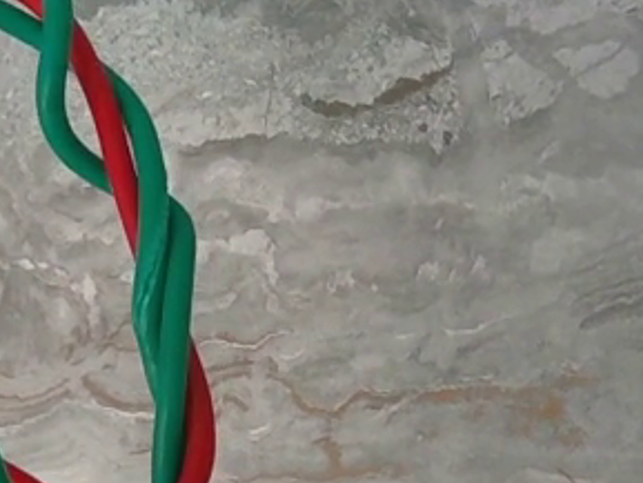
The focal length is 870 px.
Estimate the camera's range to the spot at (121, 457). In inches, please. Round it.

9 in

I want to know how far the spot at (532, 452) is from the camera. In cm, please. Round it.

18 cm

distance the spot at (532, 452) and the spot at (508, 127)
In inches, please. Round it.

3 in

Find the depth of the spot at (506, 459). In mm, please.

185 mm

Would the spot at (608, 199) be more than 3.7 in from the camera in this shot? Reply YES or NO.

YES

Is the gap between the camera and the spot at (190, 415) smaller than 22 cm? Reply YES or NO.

YES

